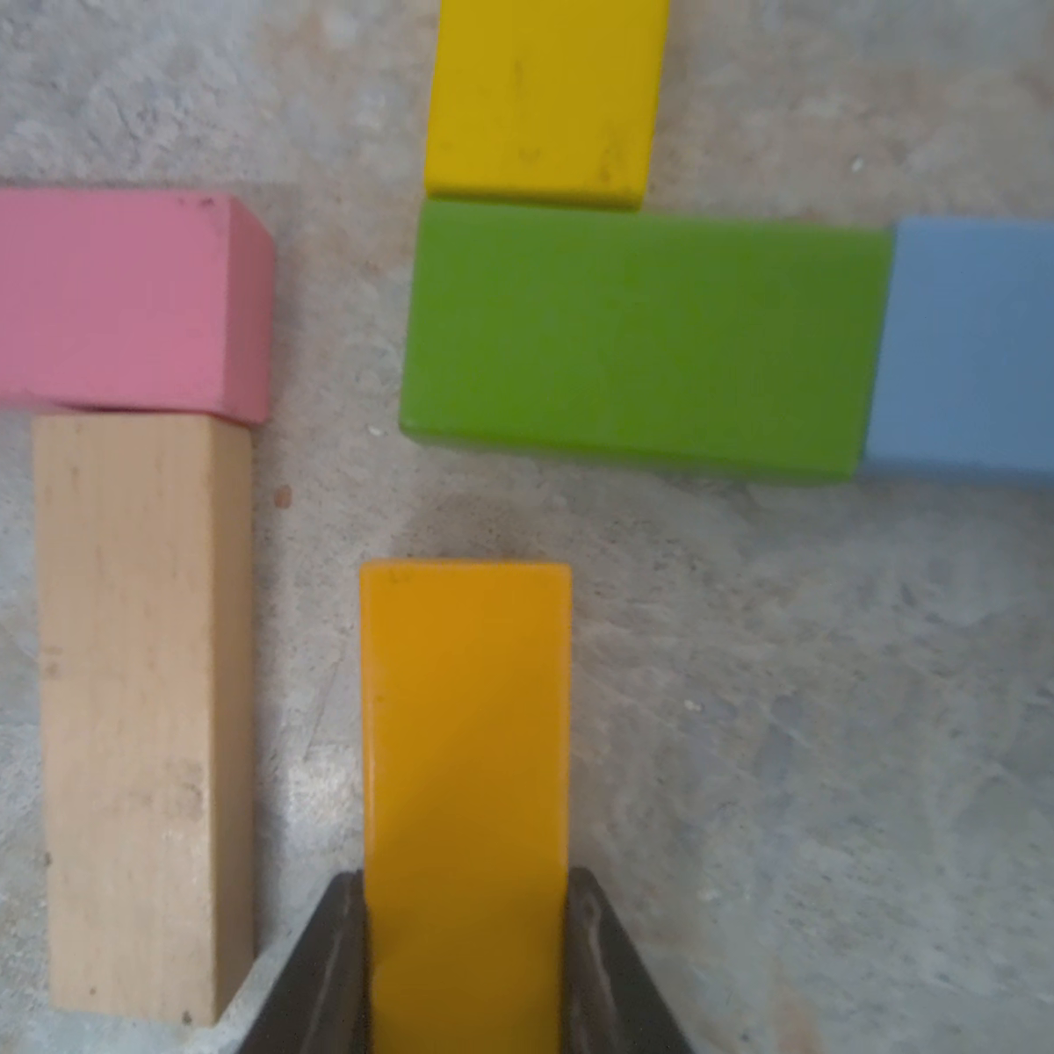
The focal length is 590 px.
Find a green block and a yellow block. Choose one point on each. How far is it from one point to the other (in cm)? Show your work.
Green block: pixel (640, 336), depth: about 7.9 cm
Yellow block: pixel (539, 90), depth: about 7.9 cm
Gap in the image plane: about 3.3 cm
Depth gap = 7.9 - 7.9 = 0.0 cm
Distance = sqrt(gap in the image plane^2 + depth gap^2) = sqrt(3.3^2 + 0.0^2) = 3.3 cm
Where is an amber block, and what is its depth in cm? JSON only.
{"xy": [465, 695], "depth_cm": 8.0}
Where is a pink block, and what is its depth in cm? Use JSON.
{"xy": [61, 301], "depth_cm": 8.9}
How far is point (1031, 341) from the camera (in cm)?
7.4
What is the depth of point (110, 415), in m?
0.090
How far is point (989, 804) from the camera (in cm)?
9.1
